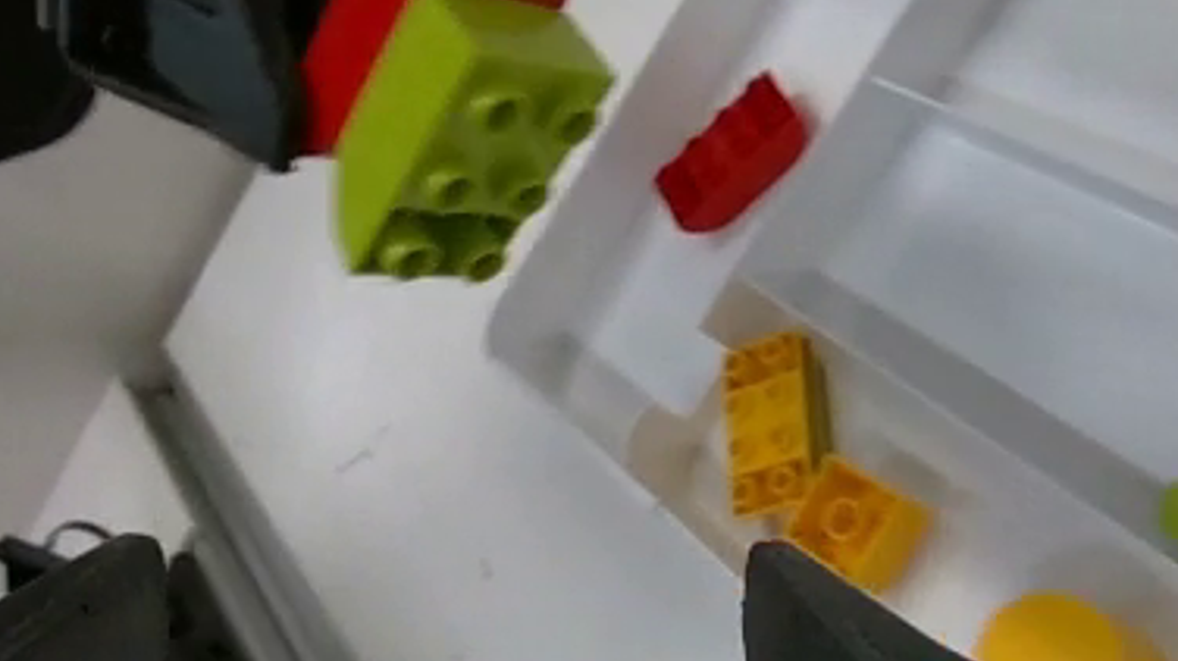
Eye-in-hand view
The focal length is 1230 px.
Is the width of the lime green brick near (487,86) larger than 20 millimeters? yes
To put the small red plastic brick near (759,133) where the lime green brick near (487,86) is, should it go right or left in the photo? left
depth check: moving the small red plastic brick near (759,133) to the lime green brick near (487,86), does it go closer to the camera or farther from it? closer
